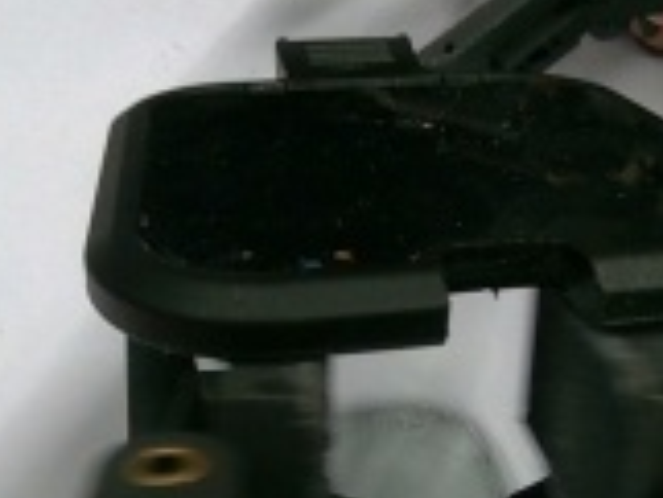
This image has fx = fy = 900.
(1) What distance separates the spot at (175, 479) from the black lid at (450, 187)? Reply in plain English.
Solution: Estimated: 4.3 centimetres.
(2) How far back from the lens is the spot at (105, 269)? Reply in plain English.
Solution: Estimated at 8.4 centimetres.
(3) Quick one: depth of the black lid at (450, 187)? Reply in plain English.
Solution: About 9.5 centimetres from the camera.
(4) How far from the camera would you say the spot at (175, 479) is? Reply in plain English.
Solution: Maybe 6.9 centimetres.
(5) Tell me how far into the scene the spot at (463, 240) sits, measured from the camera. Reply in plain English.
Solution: Roughly 8.6 centimetres.
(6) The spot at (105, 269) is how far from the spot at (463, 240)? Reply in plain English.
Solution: Roughly 3.4 centimetres.
